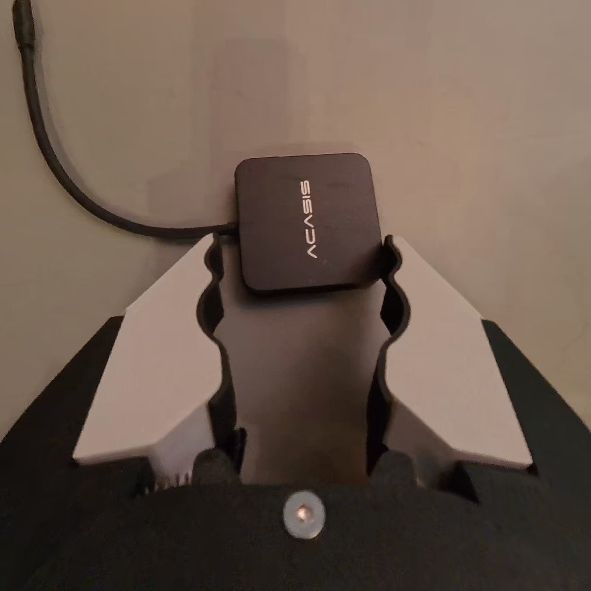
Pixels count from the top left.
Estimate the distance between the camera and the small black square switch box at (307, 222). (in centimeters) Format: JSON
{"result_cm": 14.5}
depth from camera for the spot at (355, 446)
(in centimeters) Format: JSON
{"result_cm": 14.7}
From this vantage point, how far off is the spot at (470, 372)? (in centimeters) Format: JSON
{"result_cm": 7.7}
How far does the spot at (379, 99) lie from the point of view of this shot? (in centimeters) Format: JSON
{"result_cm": 17.5}
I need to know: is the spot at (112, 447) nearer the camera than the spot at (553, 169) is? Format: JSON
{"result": true}
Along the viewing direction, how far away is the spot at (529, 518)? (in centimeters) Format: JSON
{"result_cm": 5.5}
